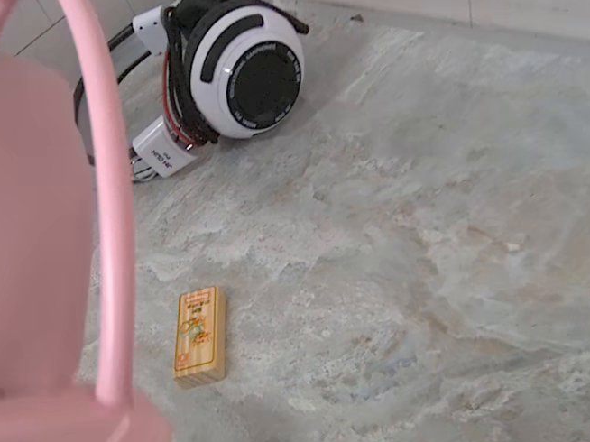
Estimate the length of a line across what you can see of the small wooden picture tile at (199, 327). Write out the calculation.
Physical size ≈ 6.0 cm
Edges: (199, 289), (199, 383)
Size in pixels = 383 - 289 = 94 px
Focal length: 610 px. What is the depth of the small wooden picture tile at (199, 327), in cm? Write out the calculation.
Depth = focal length * physical size / size in pixels = 610 * 6.0 / 94 = 38.9 cm
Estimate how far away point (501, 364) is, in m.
0.322
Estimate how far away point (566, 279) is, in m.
0.341
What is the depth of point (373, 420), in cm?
32.7
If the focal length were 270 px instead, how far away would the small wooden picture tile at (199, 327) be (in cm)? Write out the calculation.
Depth = focal length * physical size / size in pixels = 270 * 6.0 / 94 = 17.2 cm
